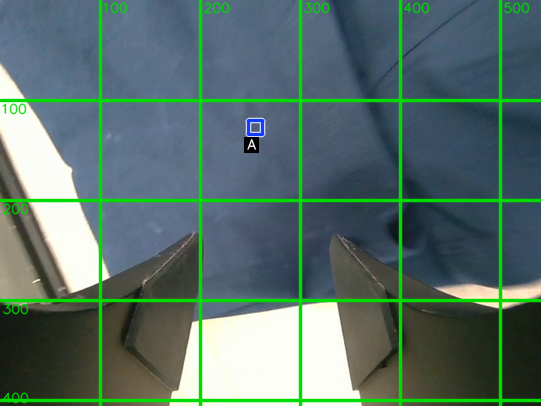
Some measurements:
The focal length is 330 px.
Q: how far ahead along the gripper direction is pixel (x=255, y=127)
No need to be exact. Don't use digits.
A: six centimetres
